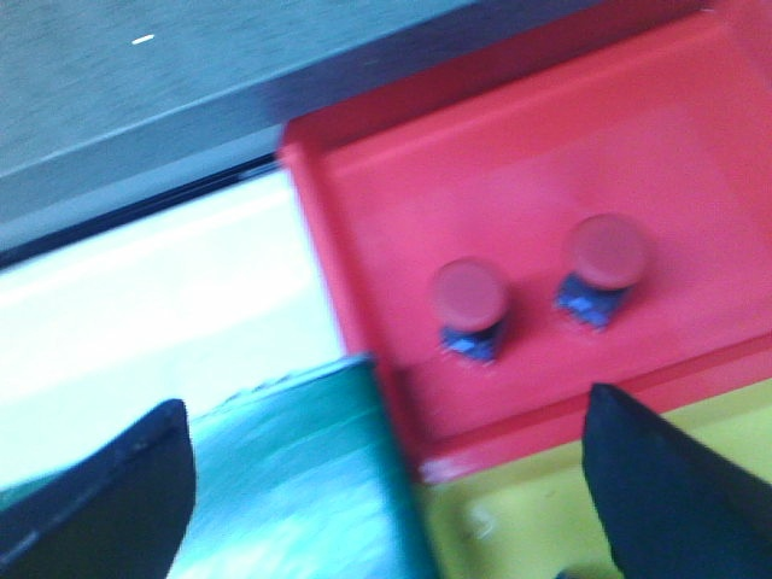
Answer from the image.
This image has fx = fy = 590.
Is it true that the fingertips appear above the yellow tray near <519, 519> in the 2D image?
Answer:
yes
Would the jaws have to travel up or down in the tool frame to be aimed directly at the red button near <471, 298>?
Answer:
down
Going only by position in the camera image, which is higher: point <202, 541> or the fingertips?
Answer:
the fingertips
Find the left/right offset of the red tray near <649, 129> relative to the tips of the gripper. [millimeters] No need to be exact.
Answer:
163 mm right
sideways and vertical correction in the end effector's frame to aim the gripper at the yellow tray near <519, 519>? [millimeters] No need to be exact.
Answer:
69 mm right; 161 mm down
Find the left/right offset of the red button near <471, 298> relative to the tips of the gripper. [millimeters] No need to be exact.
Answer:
38 mm right
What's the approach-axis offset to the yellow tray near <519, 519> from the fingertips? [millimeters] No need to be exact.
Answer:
around 154 mm
